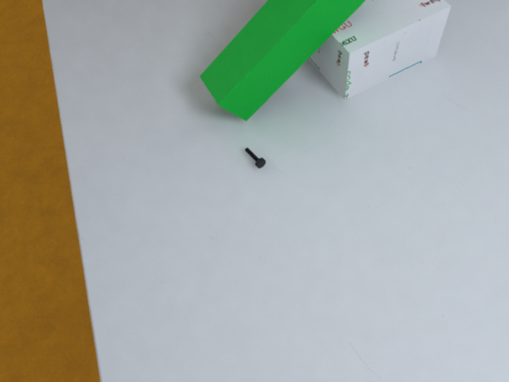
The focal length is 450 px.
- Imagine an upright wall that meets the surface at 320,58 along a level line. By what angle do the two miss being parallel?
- 0 degrees.
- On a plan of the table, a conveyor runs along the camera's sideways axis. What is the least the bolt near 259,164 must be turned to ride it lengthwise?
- 52 degrees.
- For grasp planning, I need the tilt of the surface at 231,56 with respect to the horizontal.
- 32 degrees.
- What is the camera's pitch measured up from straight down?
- 31 degrees.
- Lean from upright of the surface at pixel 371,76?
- 0 degrees.
